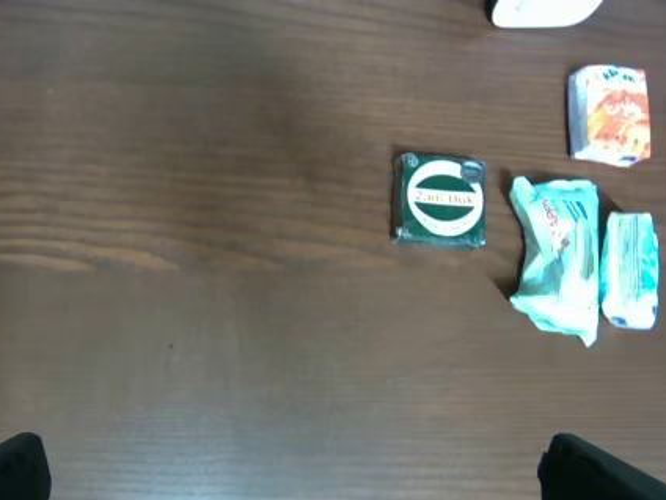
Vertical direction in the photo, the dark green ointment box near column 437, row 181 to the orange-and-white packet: up.
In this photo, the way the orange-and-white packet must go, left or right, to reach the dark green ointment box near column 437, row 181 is left.
